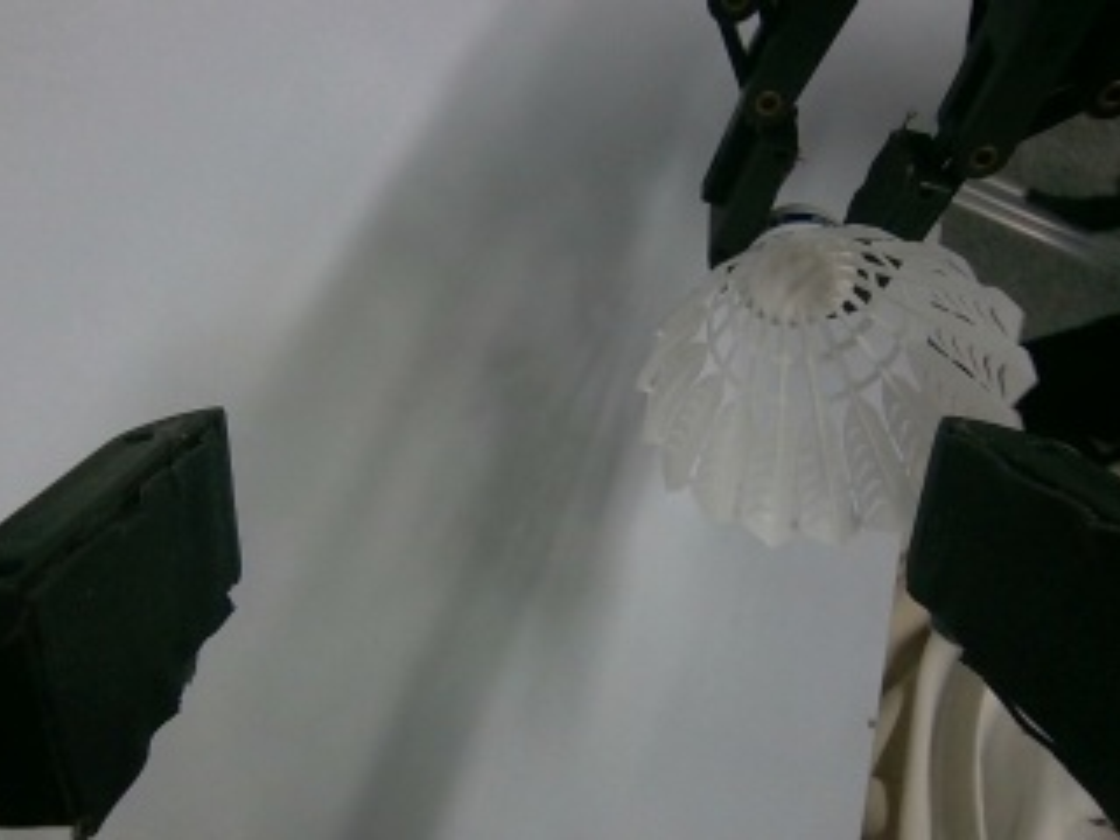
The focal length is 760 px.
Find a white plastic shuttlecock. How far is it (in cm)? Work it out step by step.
Position in the image: (841, 337)
Edge pixels: (701, 500), (959, 259)
Size in the image = sqrt((959 - 701)^2 + (500 - 259)^2) = 353 px
Physical size ≈ 6.3 cm
Distance from the camera = focal length * physical size / size in the image = 760 * 6.3 / 353 = 13.6 cm
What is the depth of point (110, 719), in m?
0.070
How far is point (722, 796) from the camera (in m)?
0.204
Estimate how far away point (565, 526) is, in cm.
22.9
